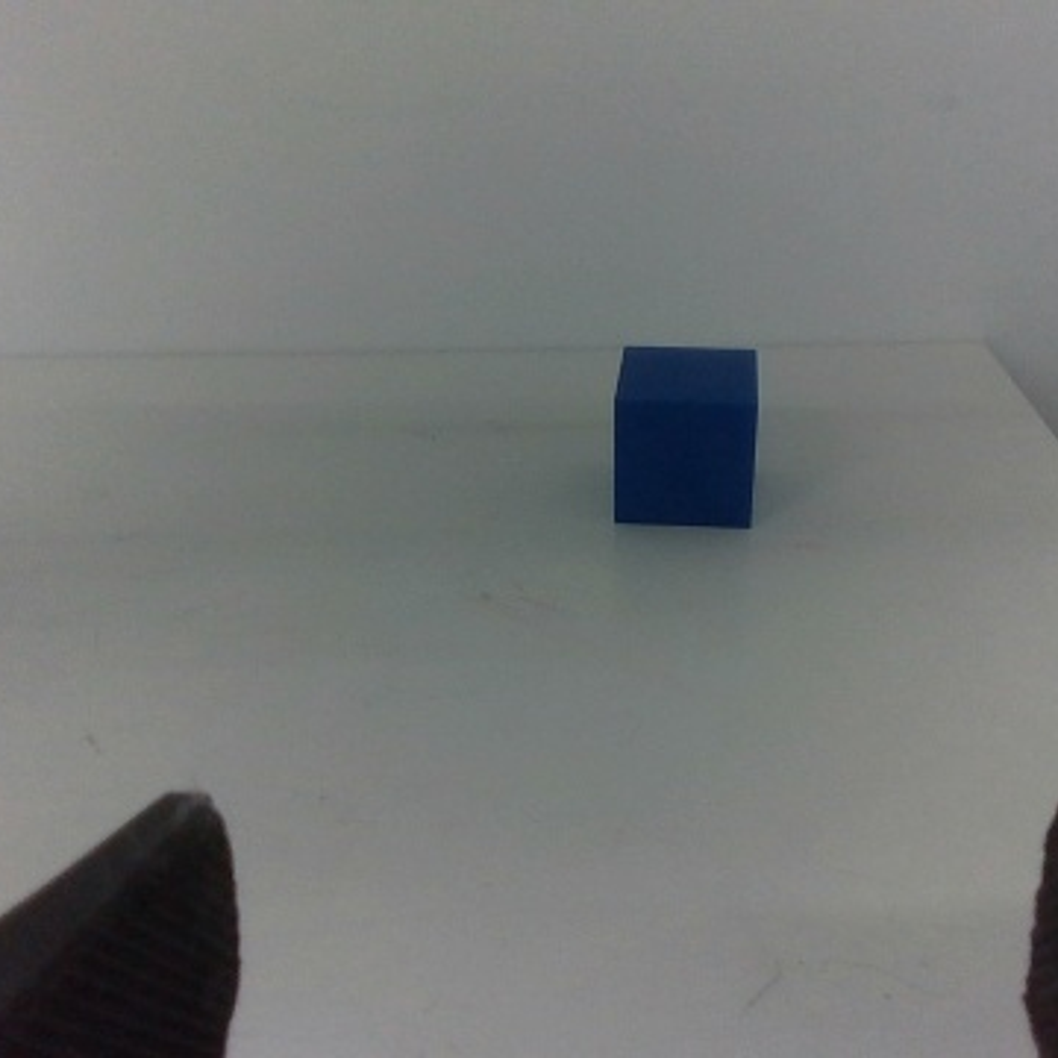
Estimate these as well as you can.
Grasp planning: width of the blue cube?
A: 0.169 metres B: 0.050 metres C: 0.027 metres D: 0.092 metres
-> B
